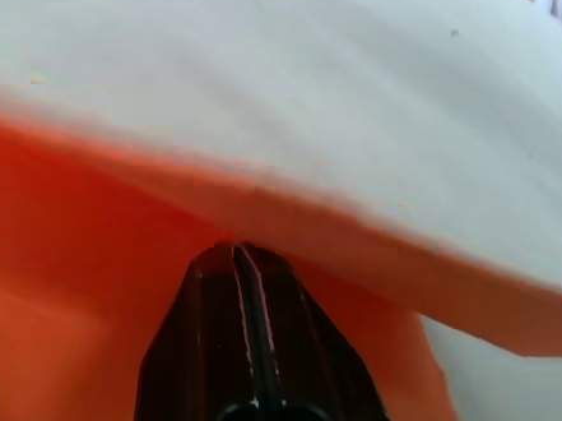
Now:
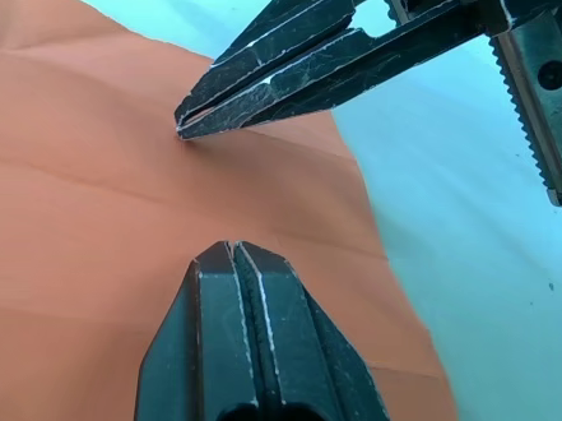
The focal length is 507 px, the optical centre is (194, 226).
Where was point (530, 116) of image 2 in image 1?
moved
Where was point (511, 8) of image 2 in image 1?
moved
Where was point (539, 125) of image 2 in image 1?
moved
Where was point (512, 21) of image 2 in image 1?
moved
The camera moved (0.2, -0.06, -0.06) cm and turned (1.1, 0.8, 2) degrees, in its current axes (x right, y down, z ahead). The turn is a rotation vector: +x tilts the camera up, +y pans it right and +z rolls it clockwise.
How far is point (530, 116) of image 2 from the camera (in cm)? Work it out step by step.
Match in image 1: it moved, so can't triangulate
Depth ≈ 10.6 cm
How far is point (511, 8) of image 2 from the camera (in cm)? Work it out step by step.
Match in image 1: it moved, so can't triangulate
Depth ≈ 10.0 cm
